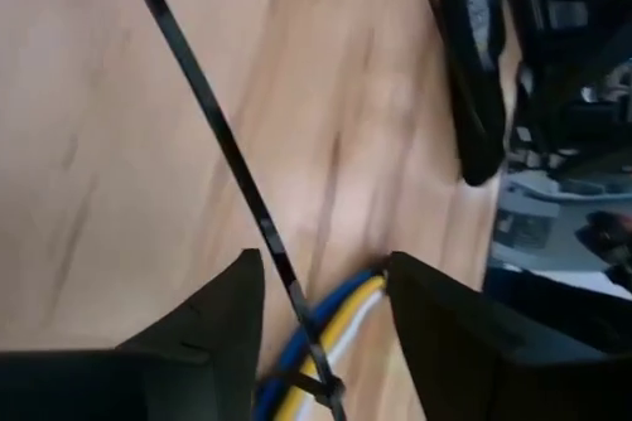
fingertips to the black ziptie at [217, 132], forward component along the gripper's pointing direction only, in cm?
2.8 cm

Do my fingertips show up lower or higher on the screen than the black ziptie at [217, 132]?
lower

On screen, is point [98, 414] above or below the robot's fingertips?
below

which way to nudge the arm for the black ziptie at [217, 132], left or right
left

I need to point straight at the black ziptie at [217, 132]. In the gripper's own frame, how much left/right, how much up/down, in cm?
3.4 cm to the left; 3.1 cm up

